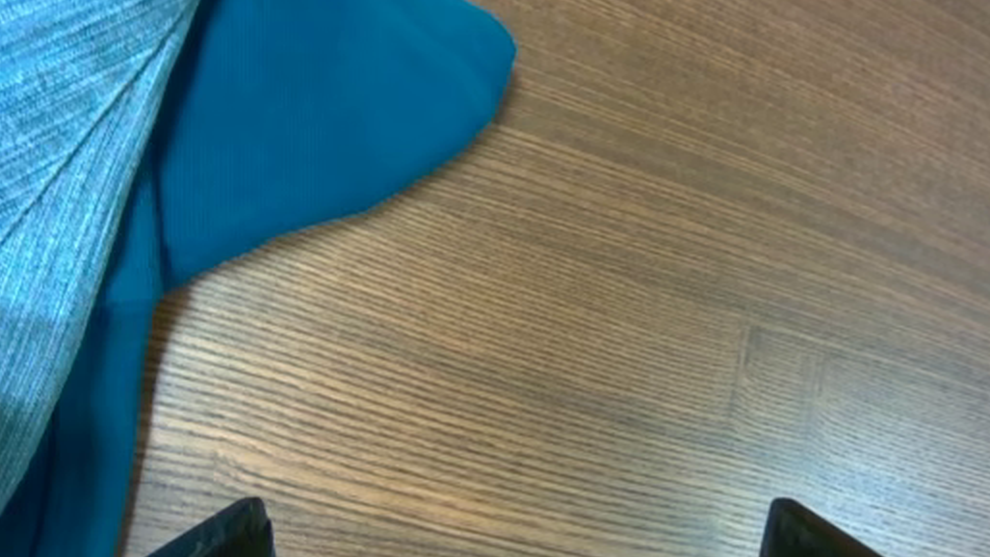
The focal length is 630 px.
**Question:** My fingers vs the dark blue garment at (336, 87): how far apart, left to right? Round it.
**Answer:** Left: 6 centimetres

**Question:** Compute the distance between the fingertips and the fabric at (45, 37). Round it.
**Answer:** 16 centimetres

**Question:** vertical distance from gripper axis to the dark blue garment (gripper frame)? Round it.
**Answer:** Up: 5 centimetres

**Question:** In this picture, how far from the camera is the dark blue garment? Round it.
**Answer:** 19 centimetres

